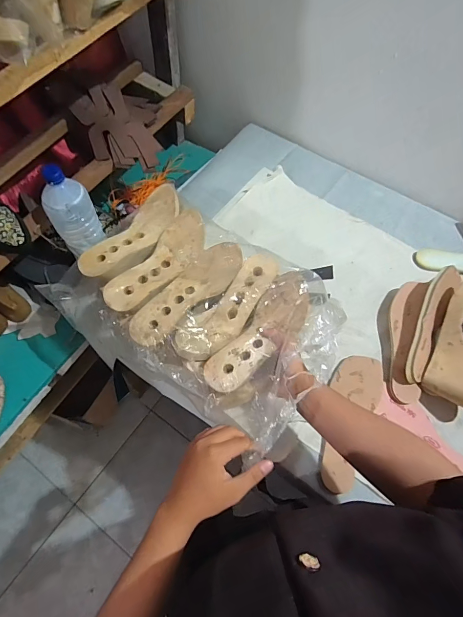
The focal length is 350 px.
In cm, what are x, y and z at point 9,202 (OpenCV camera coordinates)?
(-56.5, -26.6, 87.2)

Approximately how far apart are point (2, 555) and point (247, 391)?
3.787 feet

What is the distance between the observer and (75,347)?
0.796 metres

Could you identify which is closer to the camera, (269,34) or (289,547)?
(289,547)

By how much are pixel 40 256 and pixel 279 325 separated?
58.9 centimetres

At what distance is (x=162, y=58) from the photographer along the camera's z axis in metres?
0.874

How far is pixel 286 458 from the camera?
559 millimetres

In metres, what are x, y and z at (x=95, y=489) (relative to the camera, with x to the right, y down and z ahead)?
(-0.479, 0.638, 1.175)

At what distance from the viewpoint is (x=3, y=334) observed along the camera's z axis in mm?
774

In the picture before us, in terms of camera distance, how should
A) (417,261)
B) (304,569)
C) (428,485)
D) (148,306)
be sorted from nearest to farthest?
(304,569), (428,485), (148,306), (417,261)

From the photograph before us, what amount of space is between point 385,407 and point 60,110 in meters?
0.941

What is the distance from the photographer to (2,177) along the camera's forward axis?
74.0cm

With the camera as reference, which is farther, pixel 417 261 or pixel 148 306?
pixel 417 261

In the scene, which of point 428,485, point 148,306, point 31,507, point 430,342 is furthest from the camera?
point 31,507

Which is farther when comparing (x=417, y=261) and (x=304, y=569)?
(x=417, y=261)

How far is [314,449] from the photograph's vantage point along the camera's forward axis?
0.567 metres

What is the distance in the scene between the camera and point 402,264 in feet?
2.457

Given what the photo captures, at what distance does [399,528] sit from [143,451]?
3.759ft

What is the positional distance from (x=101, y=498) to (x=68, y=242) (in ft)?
3.026

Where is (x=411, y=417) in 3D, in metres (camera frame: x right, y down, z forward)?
(0.307, 0.189, 0.596)

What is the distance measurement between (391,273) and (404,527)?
1.849ft

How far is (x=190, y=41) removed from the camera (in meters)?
0.837

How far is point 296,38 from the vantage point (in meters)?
0.765
